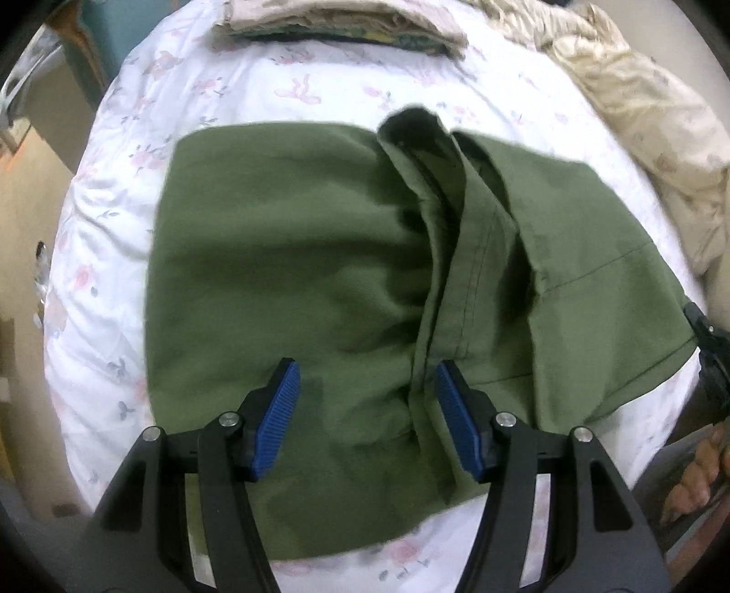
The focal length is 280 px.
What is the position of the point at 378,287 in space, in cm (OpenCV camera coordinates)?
(0.6, -0.3, 13.0)

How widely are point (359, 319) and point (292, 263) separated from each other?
1.57 inches

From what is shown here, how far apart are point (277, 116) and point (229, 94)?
7.2 cm

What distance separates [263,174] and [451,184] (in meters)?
0.095

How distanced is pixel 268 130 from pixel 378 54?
28.3 centimetres

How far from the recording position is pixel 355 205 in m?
0.128

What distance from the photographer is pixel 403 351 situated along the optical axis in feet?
0.437

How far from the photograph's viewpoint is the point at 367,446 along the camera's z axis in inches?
4.75

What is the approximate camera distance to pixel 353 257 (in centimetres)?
12.9

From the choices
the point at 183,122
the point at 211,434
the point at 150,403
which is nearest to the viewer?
the point at 211,434

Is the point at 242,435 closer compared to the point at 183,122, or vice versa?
the point at 242,435

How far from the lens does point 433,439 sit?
0.118 meters

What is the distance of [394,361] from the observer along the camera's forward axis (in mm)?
131

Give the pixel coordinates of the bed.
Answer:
(105, 292)

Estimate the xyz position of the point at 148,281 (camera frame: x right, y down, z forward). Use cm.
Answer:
(-11.6, -0.6, 11.7)

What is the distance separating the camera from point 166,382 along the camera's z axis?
0.368ft

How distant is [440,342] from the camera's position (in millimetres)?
123

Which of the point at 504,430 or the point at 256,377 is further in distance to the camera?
the point at 256,377

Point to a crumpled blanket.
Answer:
(639, 114)
